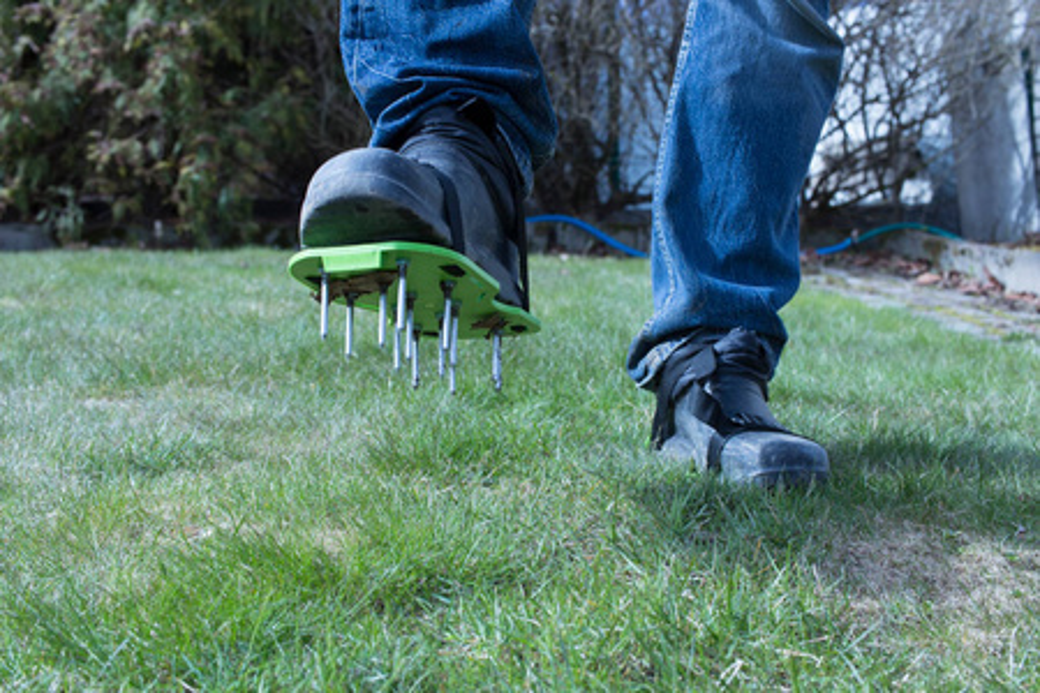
For a two-finger grasp, how wide is the black shoe seen at x=428, y=195?
[A] 9.8 centimeters
[B] 63.8 centimeters
[C] 18.3 centimeters
[D] 34.2 centimeters
Answer:
[A]
Work out how far the lawn aerator shoe seen at x=424, y=239 is from the camera's viewpoint.
[A] 57.6 centimeters
[B] 100.8 centimeters
[C] 176.5 centimeters
Answer:
[B]
Q: distance between the green plastic sole seen at x=419, y=285 and the lawn aerator shoe seen at x=424, y=239?
[A] 7.7 centimeters
[B] 4.5 centimeters
Answer:
[B]
